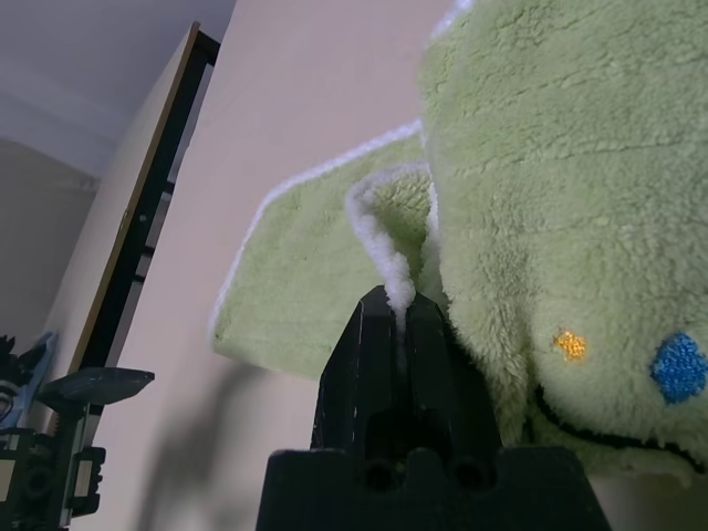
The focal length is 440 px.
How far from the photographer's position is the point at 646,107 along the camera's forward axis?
3.34 inches

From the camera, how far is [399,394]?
0.088 m

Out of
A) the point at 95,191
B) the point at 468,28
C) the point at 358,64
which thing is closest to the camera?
the point at 468,28

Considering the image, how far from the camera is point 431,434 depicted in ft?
0.269

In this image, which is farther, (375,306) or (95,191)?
(95,191)

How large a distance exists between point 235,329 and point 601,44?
264 millimetres

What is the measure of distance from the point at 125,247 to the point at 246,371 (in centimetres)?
80.1

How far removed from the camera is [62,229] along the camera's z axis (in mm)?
1873

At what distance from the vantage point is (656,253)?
8.3 centimetres

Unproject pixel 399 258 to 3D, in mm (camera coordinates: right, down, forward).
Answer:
(15, -3, 126)

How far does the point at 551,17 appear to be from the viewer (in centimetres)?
9.6

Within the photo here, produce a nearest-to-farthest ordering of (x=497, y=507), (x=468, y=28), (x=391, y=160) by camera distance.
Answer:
(x=497, y=507) → (x=468, y=28) → (x=391, y=160)

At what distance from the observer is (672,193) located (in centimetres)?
8.1

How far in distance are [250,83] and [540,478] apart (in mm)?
555

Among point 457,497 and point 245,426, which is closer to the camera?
point 457,497

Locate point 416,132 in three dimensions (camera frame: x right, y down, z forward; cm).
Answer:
(3.2, -6.4, 20.6)

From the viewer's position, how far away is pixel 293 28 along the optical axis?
466 millimetres

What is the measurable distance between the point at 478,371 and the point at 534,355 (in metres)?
0.014

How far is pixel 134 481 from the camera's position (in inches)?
14.87

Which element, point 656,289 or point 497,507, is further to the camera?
point 656,289

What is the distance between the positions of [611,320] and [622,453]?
0.097 ft

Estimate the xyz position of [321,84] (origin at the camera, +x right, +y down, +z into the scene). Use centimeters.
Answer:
(-2.2, -14.7, 34.7)
